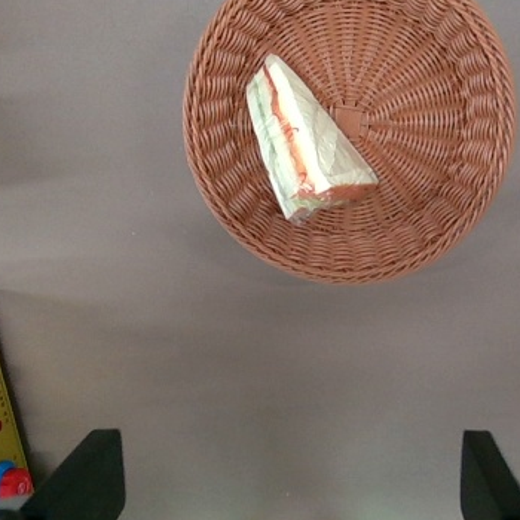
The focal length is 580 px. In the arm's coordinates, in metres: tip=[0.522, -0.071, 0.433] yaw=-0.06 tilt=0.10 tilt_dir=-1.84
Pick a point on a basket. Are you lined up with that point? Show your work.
Basket: at (390, 43)
Where the gripper would land: (331, 211)
Error right in the picture ~ 0.054 m
Error up in the picture ~ 0.141 m
Picture right, in the arm's axes = (cos(yaw), sin(yaw)) = (cos(-0.06), sin(-0.06)) = (0.998, -0.060)
Picture up, in the arm's axes = (-sin(yaw), cos(yaw)) = (0.060, 0.998)
Move = error right * picture right + error up * picture up = 0.054 * (0.998, -0.060) + 0.141 * (0.060, 0.998) = (0.062, 0.137) m
Goal = tip + move = (0.522, -0.071) + (0.062, 0.137) = (0.584, 0.066) m
Distance to move = sqrt(0.062**2 + 0.137**2) = 0.150 m
Lined up (within 0.02 m)? 0.150 >= 0.02, so no
